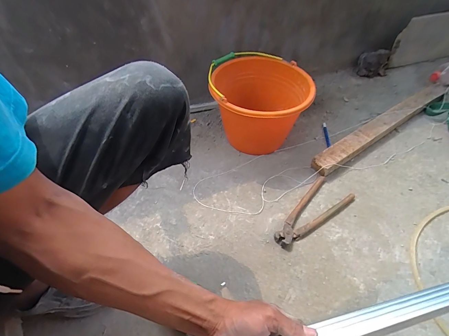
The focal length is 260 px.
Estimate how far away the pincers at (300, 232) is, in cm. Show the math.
Edge pixels: (325, 177), (275, 241)
Real size ≈ 20.3 cm
Size in pixels = sqrt((325 - 275)^2 + (241 - 177)^2) = 81 px
Distance = focal length * real size / size in pixels = 260 * 20.3 / 81 = 65.2 cm
